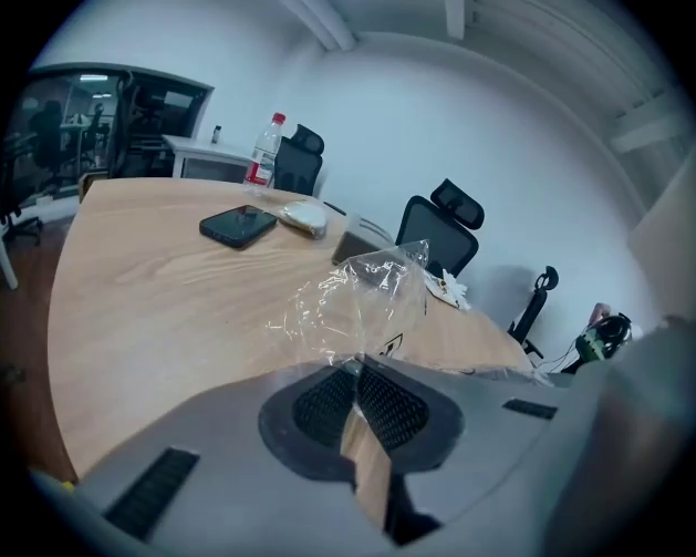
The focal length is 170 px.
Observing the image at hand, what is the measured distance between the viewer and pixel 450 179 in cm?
107.6

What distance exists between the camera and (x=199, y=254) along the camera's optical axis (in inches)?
6.37

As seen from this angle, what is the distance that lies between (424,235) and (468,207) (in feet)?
1.067

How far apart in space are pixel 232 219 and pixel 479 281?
1606 millimetres

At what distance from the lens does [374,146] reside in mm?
1237

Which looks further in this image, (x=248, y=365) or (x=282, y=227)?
(x=282, y=227)

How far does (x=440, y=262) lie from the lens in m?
0.896

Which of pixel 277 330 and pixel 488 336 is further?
pixel 488 336

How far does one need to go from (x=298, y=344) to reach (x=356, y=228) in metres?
0.241

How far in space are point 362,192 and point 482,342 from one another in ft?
4.756

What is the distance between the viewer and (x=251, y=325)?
0.136m

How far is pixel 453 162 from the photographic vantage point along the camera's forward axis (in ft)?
3.353

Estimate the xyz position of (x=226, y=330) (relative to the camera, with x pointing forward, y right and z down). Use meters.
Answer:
(0.119, -0.101, 0.044)

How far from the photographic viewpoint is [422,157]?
1114 mm

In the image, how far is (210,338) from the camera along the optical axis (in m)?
0.106

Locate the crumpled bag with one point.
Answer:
(354, 303)

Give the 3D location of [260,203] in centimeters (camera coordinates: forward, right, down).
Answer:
(38.0, -22.6, -19.3)

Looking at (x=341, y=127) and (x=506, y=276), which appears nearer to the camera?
(x=506, y=276)
